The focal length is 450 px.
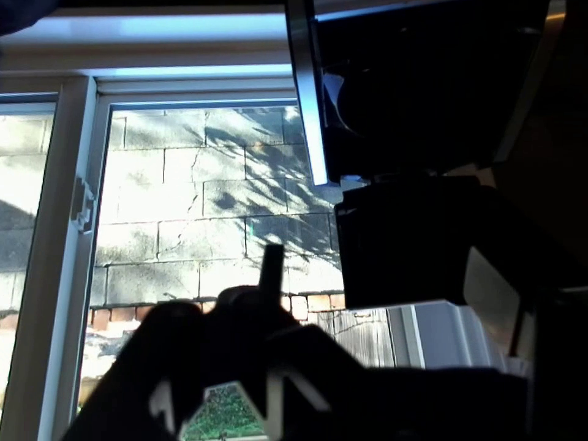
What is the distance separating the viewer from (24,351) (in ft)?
1.543

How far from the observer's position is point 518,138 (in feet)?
1.410

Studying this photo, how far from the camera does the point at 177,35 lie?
2.004 ft

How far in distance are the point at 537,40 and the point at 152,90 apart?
0.516 m

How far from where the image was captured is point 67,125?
59.1cm

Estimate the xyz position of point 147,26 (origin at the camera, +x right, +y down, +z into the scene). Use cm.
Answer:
(-19.5, -25.7, 59.7)

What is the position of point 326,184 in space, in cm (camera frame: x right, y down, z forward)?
(3.4, -3.8, 46.8)

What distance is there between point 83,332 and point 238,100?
386 mm

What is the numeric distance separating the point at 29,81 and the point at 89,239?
24.5cm

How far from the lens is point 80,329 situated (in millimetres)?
529

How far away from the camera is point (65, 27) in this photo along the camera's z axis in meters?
0.592

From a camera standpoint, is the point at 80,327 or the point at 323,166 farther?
the point at 80,327

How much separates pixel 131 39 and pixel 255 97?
186 mm

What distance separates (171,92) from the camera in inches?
26.38

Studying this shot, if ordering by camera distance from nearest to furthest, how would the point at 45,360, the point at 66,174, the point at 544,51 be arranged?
1. the point at 544,51
2. the point at 45,360
3. the point at 66,174

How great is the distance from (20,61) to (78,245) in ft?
0.899

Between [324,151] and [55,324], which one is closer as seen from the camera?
[324,151]

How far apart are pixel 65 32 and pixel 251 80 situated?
256 mm

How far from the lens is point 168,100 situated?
0.668 metres

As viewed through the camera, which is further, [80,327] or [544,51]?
[80,327]

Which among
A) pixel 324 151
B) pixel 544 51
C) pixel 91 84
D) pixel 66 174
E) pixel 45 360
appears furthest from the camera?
pixel 91 84

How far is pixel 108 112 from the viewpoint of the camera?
66.0cm

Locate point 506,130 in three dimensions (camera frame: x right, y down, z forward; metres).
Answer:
(0.196, -0.083, 0.416)
